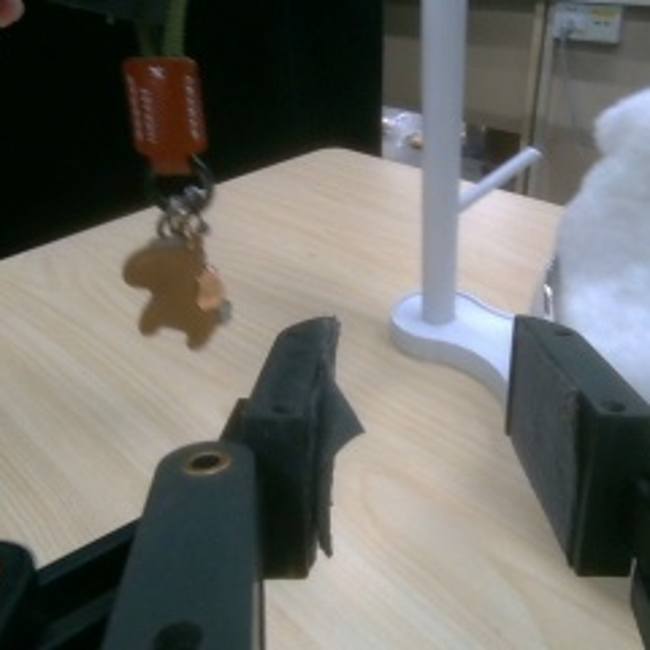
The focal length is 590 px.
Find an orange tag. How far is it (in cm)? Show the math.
Location: (161, 77)
Edges: (158, 57), (175, 175)
Size in the image = √((175 - 158)² + (175 - 57)²) = 119 px
True size ≈ 4.0 cm
Distance from the camera = focal length · true size / size in the image = 590 · 4.0 / 119 = 19.8 cm
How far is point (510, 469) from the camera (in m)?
0.268
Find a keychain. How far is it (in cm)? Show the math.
Location: (169, 269)
Edges: (146, 59), (182, 330)
Size in the image = √((182 - 146)² + (330 - 59)²) = 273 px
True size ≈ 10.0 cm
Distance from the camera = focal length · true size / size in the image = 590 · 10.0 / 273 = 21.6 cm
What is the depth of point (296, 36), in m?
1.191
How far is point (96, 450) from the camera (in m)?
0.284
